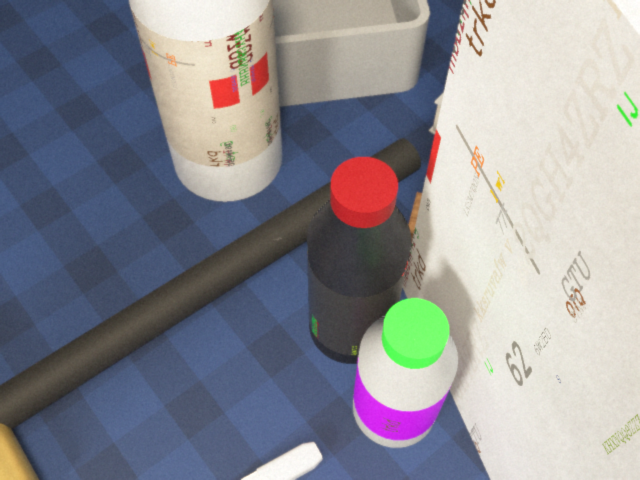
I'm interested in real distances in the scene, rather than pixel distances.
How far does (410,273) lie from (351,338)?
6.0 cm

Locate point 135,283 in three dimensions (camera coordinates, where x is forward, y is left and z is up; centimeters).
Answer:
(49.3, 11.7, -2.8)

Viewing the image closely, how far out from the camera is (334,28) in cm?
60.0

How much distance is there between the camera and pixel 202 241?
508mm

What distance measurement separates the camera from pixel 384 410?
1.281 ft

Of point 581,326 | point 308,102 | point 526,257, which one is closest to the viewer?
point 581,326

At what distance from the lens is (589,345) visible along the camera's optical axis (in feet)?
0.89

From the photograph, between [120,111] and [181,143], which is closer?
[181,143]

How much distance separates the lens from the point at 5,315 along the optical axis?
0.48 m

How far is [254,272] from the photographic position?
1.581 feet

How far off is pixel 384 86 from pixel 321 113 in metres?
0.05

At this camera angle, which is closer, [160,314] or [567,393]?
[567,393]

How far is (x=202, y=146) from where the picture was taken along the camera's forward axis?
47.2 centimetres

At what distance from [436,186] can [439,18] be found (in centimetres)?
28.1

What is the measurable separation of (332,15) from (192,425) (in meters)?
0.34

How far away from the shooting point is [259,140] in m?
0.48

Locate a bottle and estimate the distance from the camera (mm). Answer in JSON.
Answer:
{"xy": [404, 373], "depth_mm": 363}

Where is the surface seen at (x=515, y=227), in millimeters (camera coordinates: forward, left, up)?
(302, -76, 5)
